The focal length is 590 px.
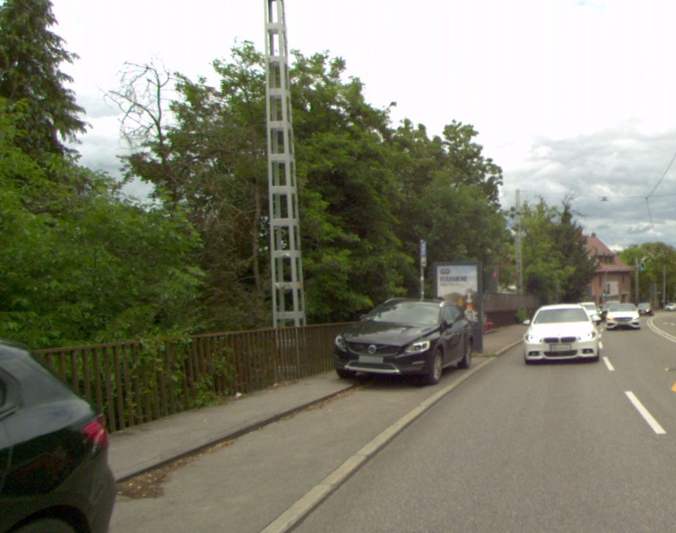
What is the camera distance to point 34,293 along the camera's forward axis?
9.84 metres

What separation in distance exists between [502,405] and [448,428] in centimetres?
179

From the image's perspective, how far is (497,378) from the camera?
40.1 feet

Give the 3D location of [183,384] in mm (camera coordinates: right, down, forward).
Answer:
(-1786, 1524, 8478)

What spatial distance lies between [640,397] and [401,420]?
13.1 ft

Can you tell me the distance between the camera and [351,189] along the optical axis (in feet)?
64.5

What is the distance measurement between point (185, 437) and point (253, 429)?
74 cm

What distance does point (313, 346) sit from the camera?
12.0m

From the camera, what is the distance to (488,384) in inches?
445

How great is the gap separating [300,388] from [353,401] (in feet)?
4.32

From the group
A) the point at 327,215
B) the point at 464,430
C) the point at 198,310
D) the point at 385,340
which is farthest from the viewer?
the point at 327,215

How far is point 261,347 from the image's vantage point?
10.3 metres

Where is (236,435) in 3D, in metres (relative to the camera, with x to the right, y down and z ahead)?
(-1.05, 1.96, 7.42)

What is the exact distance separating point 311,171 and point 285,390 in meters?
7.95

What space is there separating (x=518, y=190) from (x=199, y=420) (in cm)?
3448

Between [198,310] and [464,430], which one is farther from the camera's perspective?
[198,310]

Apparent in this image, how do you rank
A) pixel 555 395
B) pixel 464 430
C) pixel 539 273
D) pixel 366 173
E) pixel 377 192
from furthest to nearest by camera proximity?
pixel 539 273 → pixel 377 192 → pixel 366 173 → pixel 555 395 → pixel 464 430

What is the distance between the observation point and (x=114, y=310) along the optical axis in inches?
439

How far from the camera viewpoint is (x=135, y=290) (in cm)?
1123

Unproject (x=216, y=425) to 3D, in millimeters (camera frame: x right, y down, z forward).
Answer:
(-1352, 1980, 8046)

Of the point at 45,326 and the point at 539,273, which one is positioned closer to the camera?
the point at 45,326

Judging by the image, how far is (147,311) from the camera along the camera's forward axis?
12.5 metres

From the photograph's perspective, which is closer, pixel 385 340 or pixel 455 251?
pixel 385 340
